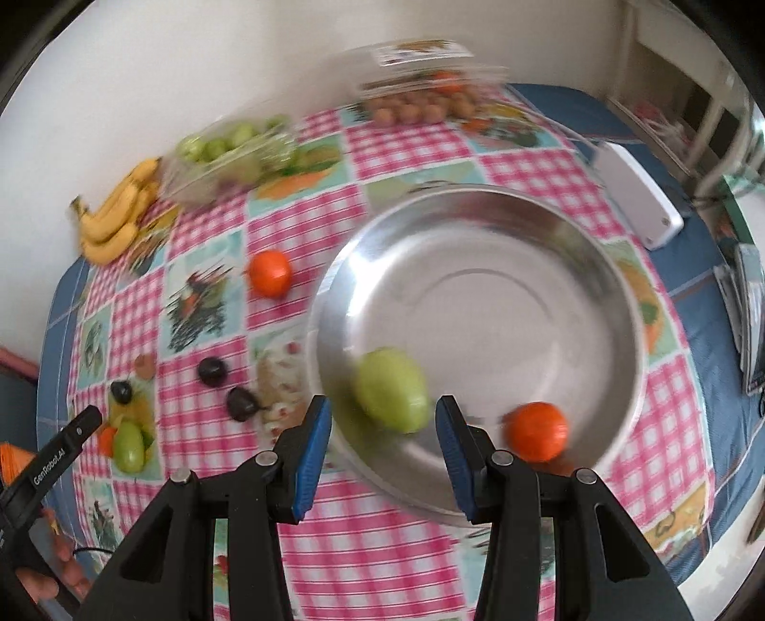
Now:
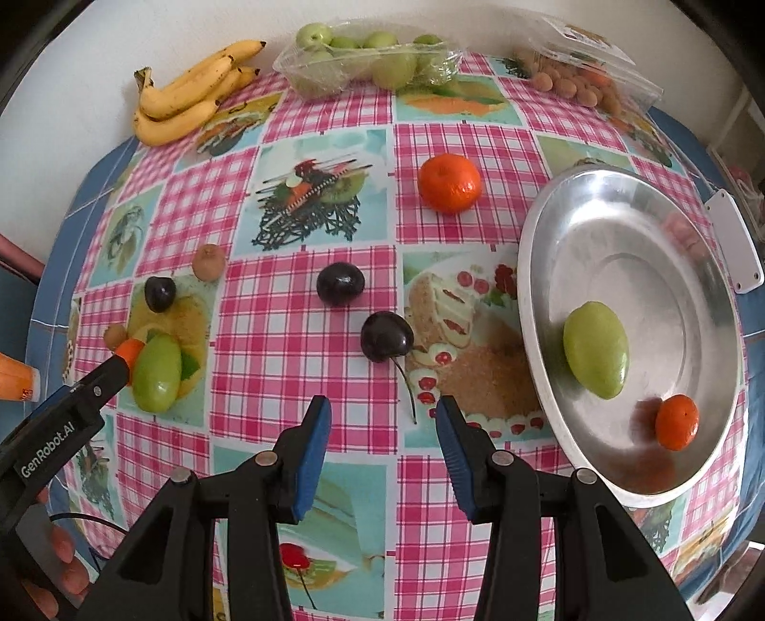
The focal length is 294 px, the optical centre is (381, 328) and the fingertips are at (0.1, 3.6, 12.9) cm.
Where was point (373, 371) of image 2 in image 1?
[243, 428]
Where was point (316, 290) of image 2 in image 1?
[199, 379]
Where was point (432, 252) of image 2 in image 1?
[269, 332]
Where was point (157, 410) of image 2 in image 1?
[133, 472]
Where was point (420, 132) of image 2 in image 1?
[266, 224]
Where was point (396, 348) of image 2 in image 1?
[242, 412]
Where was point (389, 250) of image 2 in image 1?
[242, 338]
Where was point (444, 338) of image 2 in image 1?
[282, 397]
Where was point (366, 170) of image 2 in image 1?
[227, 273]
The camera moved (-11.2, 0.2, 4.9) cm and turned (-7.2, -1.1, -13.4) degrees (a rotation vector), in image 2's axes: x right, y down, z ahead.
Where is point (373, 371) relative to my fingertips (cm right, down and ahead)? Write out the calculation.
Match in image 1: (243, 428)
Lens distortion: too large to triangulate
Depth: about 16.1 cm
Right of the camera = (x - centre x) * depth / focal length = (373 - 381) * 16.1 / 294 = -0.4 cm
Down from the camera = (y - centre y) * depth / focal length = (371 - 328) * 16.1 / 294 = 2.4 cm
Offset = (right, down, depth) - fingertips = (-0.4, 2.4, 16.1) - (0.1, 3.6, 12.9) = (-0.5, -1.2, 3.2) cm
Between the fingers? no
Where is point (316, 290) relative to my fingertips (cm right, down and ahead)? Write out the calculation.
Match in image 1: (199, 379)
Lens distortion: too large to triangulate
Depth: about 16.0 cm
Right of the camera = (x - centre x) * depth / focal length = (316 - 381) * 16.0 / 294 = -3.5 cm
Down from the camera = (y - centre y) * depth / focal length = (290 - 328) * 16.0 / 294 = -2.1 cm
Offset = (right, down, depth) - fingertips = (-3.5, -2.1, 16.0) - (0.1, 3.6, 12.9) = (-3.6, -5.7, 3.1) cm
Between the fingers? no
